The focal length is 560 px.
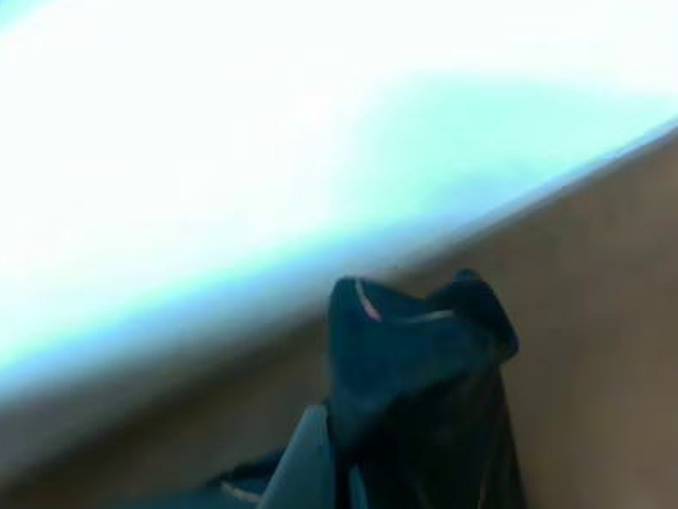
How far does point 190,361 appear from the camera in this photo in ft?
1.757

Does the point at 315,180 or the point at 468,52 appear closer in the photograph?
the point at 468,52

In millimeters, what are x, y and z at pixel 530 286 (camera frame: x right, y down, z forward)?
(169, 28, 490)

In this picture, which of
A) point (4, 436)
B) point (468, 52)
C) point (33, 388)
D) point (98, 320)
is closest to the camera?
point (468, 52)

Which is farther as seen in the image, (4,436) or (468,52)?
(4,436)

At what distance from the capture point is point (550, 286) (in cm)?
48.2

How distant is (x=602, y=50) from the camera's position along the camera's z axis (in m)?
0.410

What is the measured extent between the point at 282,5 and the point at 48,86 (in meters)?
0.144

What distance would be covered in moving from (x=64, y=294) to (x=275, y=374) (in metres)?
0.209

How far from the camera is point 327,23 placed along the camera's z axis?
0.338 metres

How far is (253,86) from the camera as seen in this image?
1.157 ft

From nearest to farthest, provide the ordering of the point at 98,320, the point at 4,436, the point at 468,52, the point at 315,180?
the point at 468,52 → the point at 315,180 → the point at 98,320 → the point at 4,436

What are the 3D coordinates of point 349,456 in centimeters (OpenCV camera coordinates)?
(0.1, 2.7, 7.6)

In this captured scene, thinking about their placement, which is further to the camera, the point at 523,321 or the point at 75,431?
the point at 75,431

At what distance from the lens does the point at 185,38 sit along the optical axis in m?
0.320

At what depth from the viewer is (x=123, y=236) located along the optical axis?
0.404 metres

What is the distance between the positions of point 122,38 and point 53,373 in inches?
12.42

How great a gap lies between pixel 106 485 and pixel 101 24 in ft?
1.477

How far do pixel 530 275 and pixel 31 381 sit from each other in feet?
1.485

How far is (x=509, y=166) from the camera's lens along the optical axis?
1.541 feet

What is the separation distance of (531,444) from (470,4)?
319mm

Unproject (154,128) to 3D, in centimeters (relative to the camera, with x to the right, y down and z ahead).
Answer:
(-11.8, -8.1, 35.3)

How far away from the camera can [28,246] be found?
0.387m
